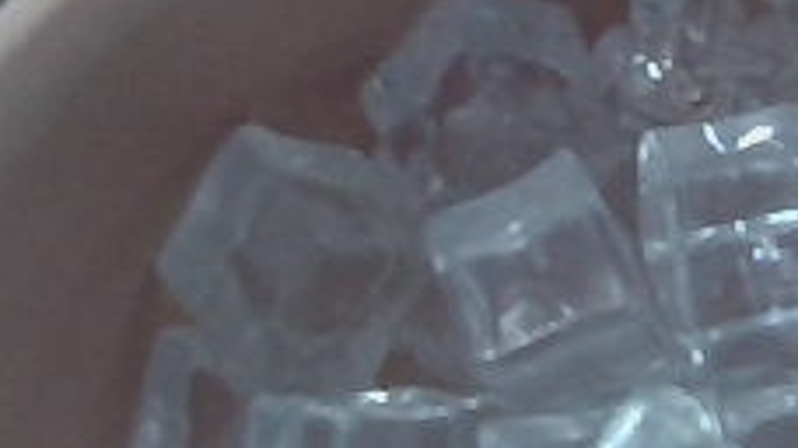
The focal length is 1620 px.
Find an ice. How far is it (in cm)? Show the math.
Pixel: (288, 257)
Opposite edges: (234, 380), (349, 152)
Size in pixels = √((349 - 234)² + (380 - 152)²) = 255 px
Physical size ≈ 3.0 cm
Depth = focal length × physical size / size in pixels = 1620 × 3.0 / 255 = 19.1 cm
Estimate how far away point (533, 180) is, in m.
0.18
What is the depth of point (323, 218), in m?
0.19
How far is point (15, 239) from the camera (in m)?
0.16
